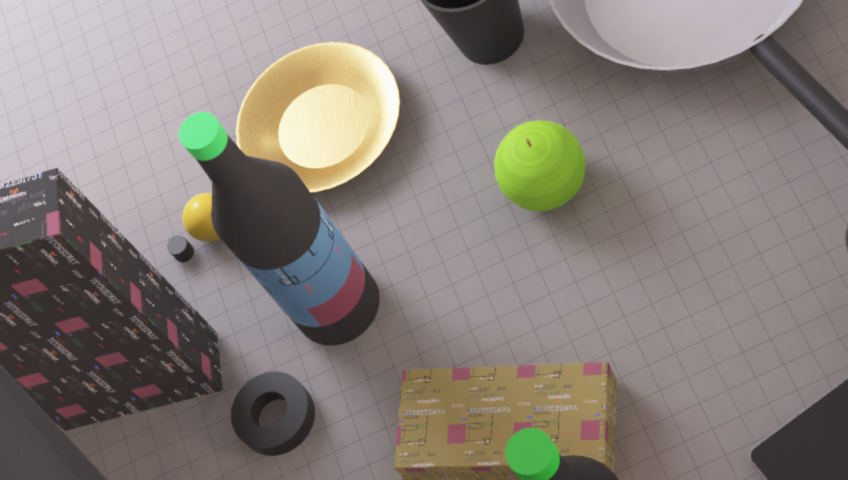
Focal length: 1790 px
The bottle @ (283, 237) sits 1.34 meters from the camera.
Looking at the surface at (175, 120) and the box @ (493, 407), the camera sits closer to the box @ (493, 407).
The ball @ (200, 218) sits 1.55 meters from the camera.
The cap @ (180, 248) has a depth from the camera of 1.57 meters.
The photo places the surface at (211, 6) at a depth of 1.70 meters.
